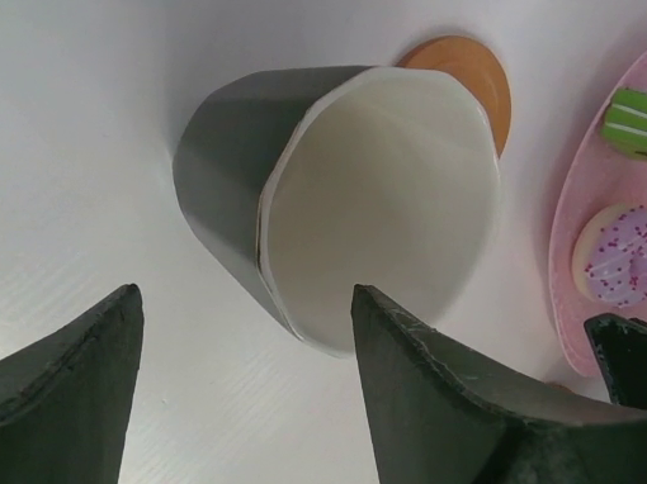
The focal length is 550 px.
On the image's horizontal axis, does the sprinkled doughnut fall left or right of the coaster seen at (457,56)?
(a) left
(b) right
b
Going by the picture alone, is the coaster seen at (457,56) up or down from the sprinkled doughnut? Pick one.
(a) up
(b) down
a
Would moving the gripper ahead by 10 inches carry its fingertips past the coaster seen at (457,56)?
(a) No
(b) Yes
b
